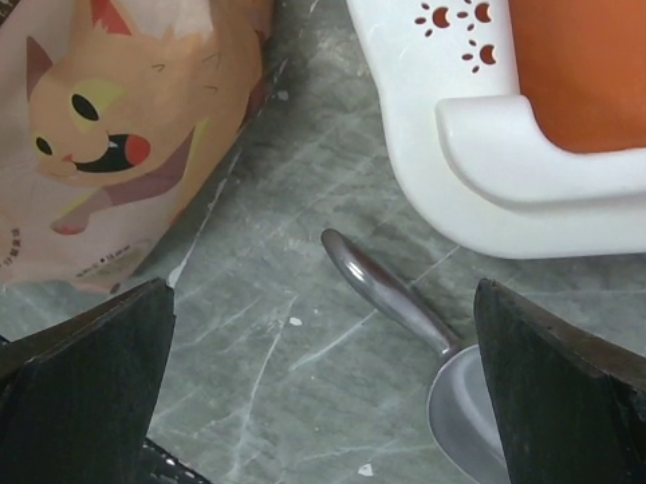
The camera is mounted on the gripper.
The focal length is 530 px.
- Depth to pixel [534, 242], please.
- approx. 194 millimetres
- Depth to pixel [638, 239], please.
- approx. 185 millimetres
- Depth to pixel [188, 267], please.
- approx. 355 millimetres
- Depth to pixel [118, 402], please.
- approx. 116 millimetres
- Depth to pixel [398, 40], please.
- approx. 198 millimetres
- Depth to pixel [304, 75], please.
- approx. 319 millimetres
